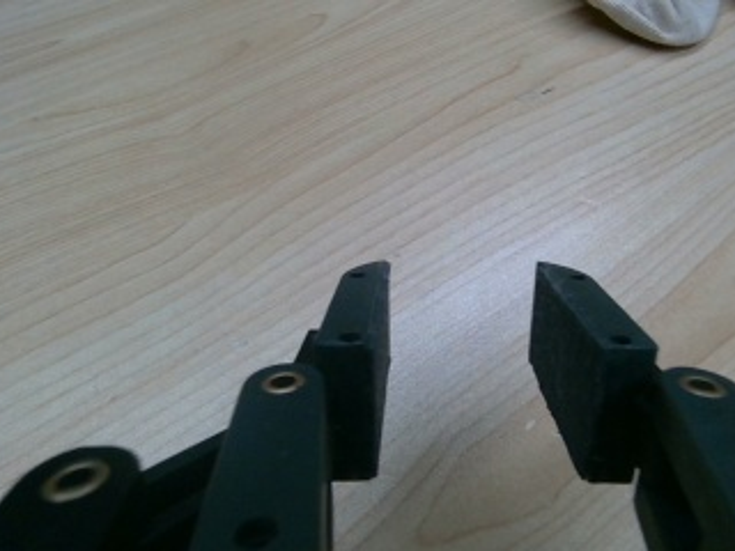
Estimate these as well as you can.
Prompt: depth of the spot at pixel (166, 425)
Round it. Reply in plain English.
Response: Looks like 14 cm.

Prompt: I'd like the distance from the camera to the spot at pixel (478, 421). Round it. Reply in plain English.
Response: It's about 13 cm away.

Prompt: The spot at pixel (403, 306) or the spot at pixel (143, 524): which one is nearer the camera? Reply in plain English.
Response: I'd say the spot at pixel (143, 524).

